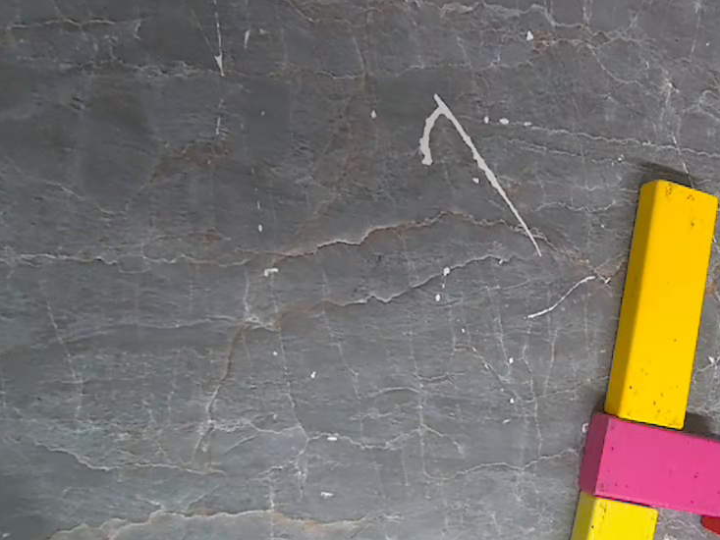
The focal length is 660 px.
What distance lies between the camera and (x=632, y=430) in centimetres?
23.5

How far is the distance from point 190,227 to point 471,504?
0.137m

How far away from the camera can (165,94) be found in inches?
9.56

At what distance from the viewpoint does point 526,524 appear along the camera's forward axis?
0.244 m

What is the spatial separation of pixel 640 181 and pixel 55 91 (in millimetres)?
213

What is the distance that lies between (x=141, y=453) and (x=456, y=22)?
0.182 meters

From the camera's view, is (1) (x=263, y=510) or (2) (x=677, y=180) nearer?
(1) (x=263, y=510)

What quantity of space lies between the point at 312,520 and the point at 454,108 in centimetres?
15.1

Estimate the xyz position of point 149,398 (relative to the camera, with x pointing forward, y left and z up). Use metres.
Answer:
(0.235, 0.066, -0.040)

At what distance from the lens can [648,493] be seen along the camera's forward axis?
0.234m

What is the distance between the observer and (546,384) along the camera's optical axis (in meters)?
0.249

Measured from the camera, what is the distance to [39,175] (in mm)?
237

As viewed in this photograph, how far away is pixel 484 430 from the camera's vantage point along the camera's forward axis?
0.245 metres

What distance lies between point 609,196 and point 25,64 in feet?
0.681

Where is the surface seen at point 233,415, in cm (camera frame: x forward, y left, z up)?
(23.7, 4.0, -4.7)

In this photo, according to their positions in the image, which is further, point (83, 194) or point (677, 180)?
point (677, 180)

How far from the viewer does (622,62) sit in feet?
0.863

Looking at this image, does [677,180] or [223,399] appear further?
[677,180]

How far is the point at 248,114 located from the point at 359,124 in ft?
0.124

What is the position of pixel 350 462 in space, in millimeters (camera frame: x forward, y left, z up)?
(239, 1, -65)

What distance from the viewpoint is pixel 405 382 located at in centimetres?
24.4
